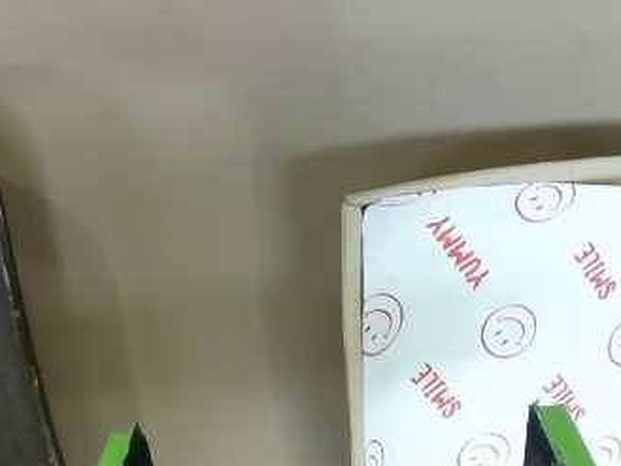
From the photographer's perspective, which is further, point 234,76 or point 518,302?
point 518,302

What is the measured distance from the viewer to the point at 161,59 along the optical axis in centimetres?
17.2

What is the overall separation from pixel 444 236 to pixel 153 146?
0.271 ft

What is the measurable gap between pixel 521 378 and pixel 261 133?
0.109 metres

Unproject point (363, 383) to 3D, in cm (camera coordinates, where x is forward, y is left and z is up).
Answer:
(18.4, -1.4, -4.2)

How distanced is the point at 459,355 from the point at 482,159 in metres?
0.059

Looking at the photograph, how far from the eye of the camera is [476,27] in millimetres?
176

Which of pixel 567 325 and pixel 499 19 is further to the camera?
pixel 567 325

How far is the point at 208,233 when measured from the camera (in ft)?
0.604

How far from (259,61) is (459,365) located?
106 mm

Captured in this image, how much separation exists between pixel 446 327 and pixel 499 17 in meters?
0.090

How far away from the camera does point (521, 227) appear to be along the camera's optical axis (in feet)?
0.615

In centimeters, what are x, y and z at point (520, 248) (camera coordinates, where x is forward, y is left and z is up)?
(19.0, -6.0, -0.4)

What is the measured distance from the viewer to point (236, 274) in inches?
7.38

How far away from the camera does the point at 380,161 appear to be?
18.3 cm

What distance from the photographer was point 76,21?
6.58 inches

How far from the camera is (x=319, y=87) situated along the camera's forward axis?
0.177 metres

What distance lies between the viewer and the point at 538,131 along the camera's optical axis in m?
0.184

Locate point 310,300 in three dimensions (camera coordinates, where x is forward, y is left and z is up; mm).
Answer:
(191, 0, -19)

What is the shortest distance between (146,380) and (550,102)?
0.463 feet
